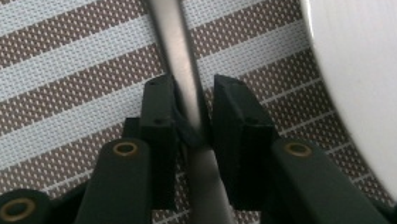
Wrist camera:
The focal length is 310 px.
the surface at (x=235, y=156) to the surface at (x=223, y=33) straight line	0.053 m
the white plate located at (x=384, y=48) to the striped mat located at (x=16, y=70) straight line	0.117 m
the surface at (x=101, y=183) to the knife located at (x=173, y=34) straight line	0.064 m
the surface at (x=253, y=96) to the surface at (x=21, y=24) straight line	0.085 m
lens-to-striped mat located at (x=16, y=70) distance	0.103 m
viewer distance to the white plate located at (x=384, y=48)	0.090 m
